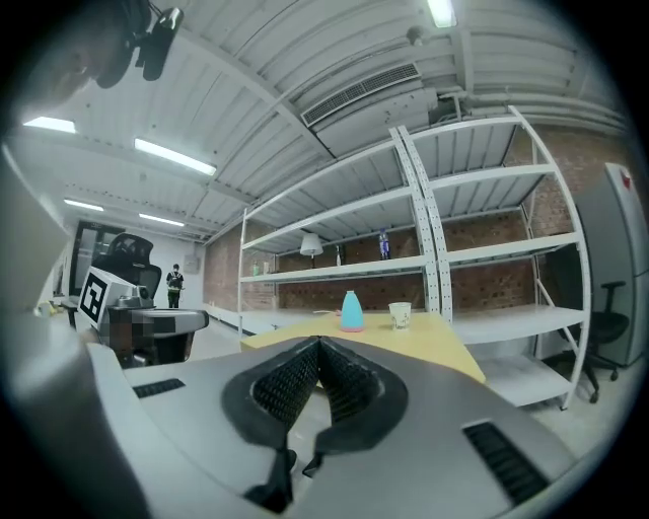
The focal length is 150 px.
**how far away is point [461, 245] from the camera in this shot
Answer in m. Tell me briefly.**
Along the camera's viewing axis, point [461, 245] is 1.06 m out.

**how far away is the container @ [351, 310] from the camera in this shot
Answer in m. Tell me briefly.**
Along the camera's viewing axis, the container @ [351, 310] is 0.51 m out.

**how far away is point [392, 291] from the camera in this shot
Answer in m. Tell me briefly.**
Along the camera's viewing axis, point [392, 291] is 1.36 m out.

**how far away is point [208, 166] from the camera in this shot
Answer in m. Tell me briefly.**
Along the camera's viewing axis, point [208, 166] is 1.60 m out.

**how far away is point [375, 299] from the camera in this shot
Answer in m. Tell me briefly.**
Along the camera's viewing axis, point [375, 299] is 1.44 m out.

